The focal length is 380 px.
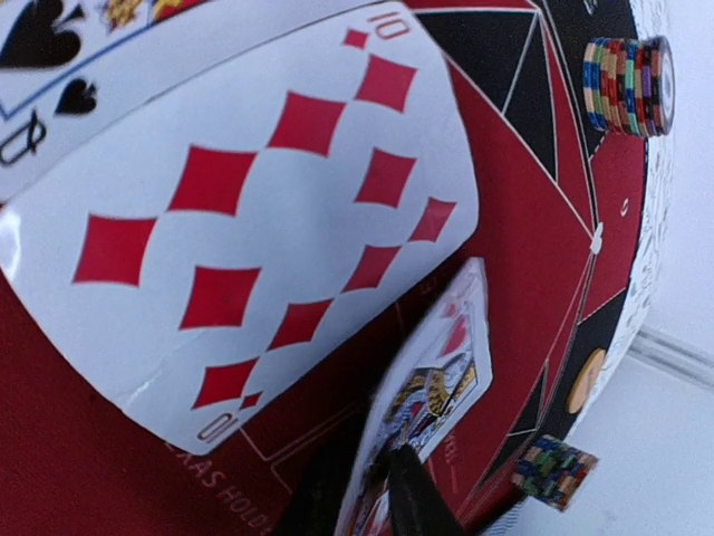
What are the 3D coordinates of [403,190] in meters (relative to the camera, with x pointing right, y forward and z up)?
(0.009, 0.073, 0.015)

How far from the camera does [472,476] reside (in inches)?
6.08

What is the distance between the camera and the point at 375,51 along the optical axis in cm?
6.2

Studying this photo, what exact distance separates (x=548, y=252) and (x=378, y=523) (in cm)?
10.8

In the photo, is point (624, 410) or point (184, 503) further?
point (624, 410)

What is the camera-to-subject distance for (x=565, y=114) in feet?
0.363

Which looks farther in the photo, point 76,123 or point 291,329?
point 291,329

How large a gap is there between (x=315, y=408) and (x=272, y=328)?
0.028m

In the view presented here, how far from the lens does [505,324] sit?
0.123 m

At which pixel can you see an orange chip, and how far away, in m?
(585, 380), 0.209 m

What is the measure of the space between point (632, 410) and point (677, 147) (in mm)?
274

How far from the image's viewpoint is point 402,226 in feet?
0.248

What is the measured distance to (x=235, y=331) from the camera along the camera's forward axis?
0.061 m

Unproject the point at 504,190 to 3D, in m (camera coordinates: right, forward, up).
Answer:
(0.041, 0.101, 0.021)

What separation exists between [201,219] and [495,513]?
0.857 ft

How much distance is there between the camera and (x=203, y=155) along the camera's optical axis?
0.051 metres

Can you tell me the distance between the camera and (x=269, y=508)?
0.084 metres

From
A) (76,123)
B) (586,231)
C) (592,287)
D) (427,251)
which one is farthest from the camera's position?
(592,287)
